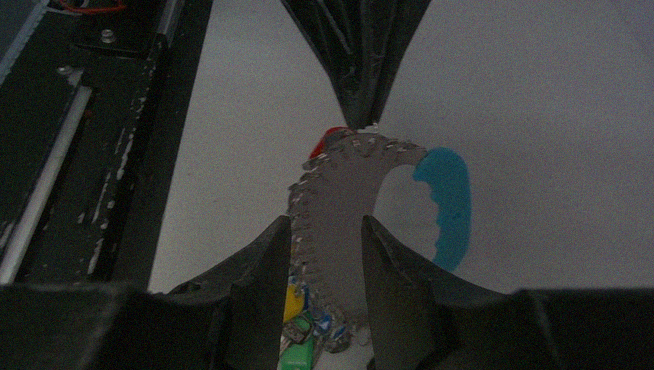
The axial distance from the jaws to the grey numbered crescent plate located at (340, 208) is 30 mm.
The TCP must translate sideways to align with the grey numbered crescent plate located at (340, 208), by 8 mm to the right.
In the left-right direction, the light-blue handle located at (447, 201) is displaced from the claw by 77 mm to the right.
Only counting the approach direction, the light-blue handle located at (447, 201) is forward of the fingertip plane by 44 mm.
